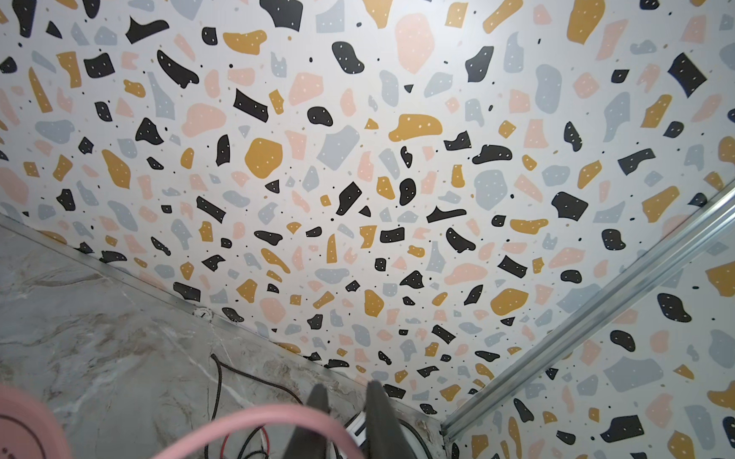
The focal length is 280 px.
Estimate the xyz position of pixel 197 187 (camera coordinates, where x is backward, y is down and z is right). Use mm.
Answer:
(-466, -66, -291)

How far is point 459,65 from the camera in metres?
0.400

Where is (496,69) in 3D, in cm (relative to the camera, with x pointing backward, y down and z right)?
(-40.2, -20.2, 17.3)

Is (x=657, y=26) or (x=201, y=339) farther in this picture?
(x=201, y=339)

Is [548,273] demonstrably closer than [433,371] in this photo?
Yes

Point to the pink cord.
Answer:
(256, 413)

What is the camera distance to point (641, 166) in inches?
17.82

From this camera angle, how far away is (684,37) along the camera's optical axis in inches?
15.39

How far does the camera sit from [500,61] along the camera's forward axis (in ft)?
1.309

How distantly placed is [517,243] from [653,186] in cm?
19.8

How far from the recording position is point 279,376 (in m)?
0.538

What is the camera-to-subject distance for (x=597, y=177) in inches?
18.08

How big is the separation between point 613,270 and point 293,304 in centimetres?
58.1

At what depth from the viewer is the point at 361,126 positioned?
1.409ft

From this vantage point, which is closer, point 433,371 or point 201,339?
point 201,339

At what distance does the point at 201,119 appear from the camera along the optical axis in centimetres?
42.1

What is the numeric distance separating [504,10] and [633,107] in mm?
221

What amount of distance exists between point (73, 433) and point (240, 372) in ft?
0.717
